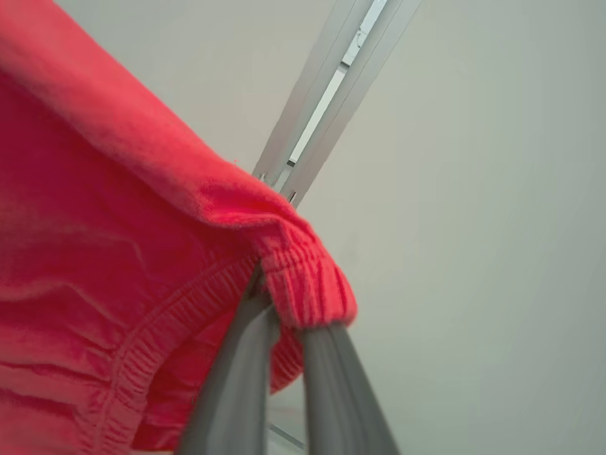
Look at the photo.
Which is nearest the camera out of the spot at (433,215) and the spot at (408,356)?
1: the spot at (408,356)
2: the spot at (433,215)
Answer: 2
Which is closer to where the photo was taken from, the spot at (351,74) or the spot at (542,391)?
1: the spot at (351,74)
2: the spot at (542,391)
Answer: 1
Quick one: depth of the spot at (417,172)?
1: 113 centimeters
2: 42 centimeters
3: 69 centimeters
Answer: 2
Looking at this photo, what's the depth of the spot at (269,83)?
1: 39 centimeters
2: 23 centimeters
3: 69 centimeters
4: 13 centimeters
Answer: 1
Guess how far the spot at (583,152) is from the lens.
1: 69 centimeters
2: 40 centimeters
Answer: 2
